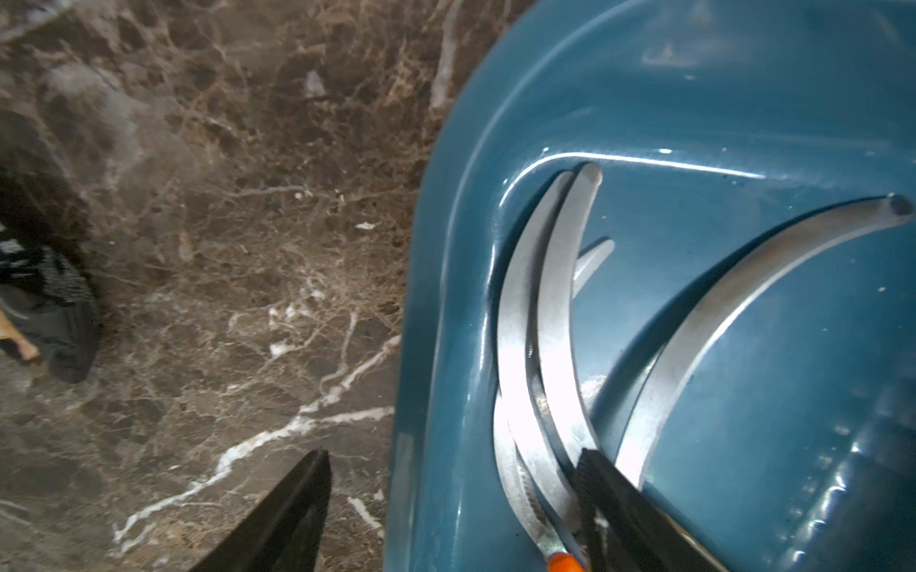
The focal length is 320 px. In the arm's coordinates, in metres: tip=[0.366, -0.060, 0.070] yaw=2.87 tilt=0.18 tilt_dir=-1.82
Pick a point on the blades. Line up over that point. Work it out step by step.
Blades: pixel (560, 307)
Going straight down, the gripper lands at: (454, 366)
Gap right in the picture ≈ 0.042 m
Gap up in the picture ≈ 0.032 m
Picture right, in the arm's axes = (cos(yaw), sin(yaw)) = (cos(2.87), sin(2.87)) = (-0.963, 0.268)
Picture up, in the arm's axes = (-sin(yaw), cos(yaw)) = (-0.268, -0.963)
Move = gap right · picture right + gap up · picture up = 0.042 · (-0.963, 0.268) + 0.032 · (-0.268, -0.963) = (-0.049, -0.020) m
Target = tip + move = (0.366, -0.060) + (-0.049, -0.020) = (0.317, -0.080) m
Distance to move = √((-0.049)² + (-0.020)²) = 0.053 m
Already lined up (within 0.02 m)? 0.053 ≥ 0.02, so no
